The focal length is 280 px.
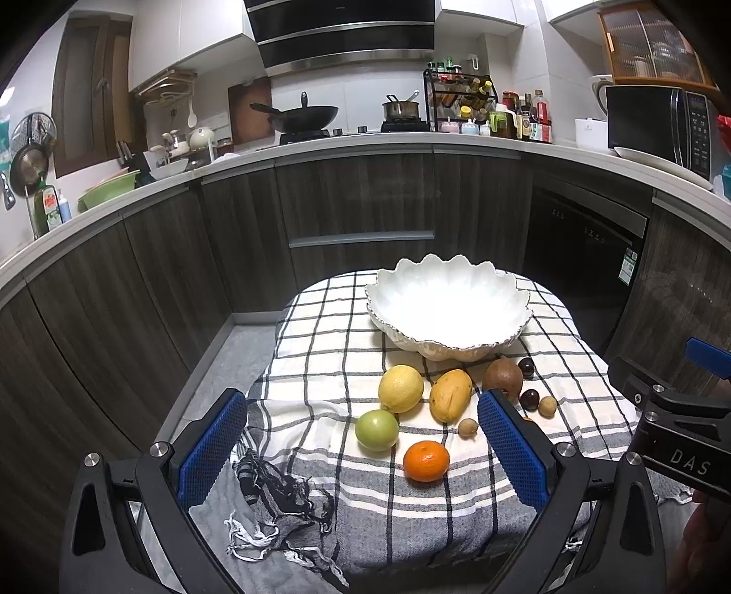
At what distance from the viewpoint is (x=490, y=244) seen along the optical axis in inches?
41.73

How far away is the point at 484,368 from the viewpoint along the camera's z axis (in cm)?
39.0

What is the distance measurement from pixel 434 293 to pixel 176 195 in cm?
100.7

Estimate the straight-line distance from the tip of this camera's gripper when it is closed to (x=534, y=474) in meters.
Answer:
0.088

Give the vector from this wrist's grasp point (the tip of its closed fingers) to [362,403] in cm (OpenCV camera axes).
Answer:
(0.1, 8.8, 23.0)

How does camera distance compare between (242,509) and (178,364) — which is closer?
(242,509)

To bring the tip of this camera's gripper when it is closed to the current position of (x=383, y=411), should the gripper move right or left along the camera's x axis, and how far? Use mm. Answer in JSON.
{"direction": "right", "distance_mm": 23}

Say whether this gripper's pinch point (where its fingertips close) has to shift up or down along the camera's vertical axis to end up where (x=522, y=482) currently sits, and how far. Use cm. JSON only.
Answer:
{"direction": "down", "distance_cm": 1.9}

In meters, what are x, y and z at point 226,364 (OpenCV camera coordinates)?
(-0.607, 0.242, 1.142)

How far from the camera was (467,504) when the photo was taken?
0.222 m

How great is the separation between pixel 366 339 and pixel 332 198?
0.724 metres

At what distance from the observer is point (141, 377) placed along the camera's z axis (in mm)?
682

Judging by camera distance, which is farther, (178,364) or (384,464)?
(178,364)

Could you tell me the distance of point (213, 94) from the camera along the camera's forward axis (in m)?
1.120

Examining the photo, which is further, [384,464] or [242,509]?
[384,464]

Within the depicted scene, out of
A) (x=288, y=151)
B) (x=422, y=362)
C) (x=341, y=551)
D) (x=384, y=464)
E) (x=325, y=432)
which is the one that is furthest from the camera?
(x=288, y=151)

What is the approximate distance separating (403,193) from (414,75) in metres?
0.845

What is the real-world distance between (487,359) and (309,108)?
1.133m

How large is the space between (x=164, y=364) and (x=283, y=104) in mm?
1429

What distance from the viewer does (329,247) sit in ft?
3.672

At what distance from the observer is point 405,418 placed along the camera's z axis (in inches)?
13.10

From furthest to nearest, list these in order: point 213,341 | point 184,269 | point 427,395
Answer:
point 213,341 > point 184,269 > point 427,395

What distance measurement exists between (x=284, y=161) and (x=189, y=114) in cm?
95.7

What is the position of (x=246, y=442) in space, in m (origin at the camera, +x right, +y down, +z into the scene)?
(-0.146, 0.167, 0.307)

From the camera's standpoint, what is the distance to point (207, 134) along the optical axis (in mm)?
1198

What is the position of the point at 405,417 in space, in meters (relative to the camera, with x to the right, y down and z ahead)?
(0.055, 0.134, 0.334)

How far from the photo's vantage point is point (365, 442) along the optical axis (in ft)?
0.913
